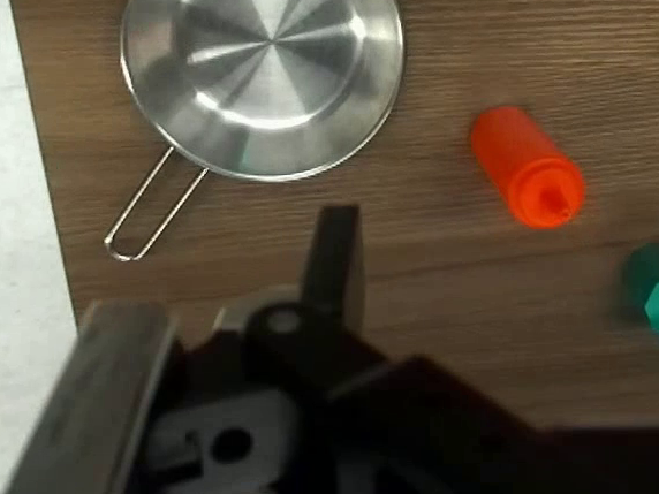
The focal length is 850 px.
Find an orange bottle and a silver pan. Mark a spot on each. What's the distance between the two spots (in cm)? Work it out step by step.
Orange bottle: at (532, 174), depth ≈ 38.9 cm
Silver pan: at (262, 24), depth ≈ 43.3 cm
Difference in the image plane ≈ 15.4 cm
Depth difference = 43.3 - 38.9 = 4.4 cm
Total distance = √(difference in the image plane² + depth difference²) = √(15.4² + 4.4²) = 16.0 cm
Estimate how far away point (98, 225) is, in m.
0.46
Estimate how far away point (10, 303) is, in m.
1.26
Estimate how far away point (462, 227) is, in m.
0.48
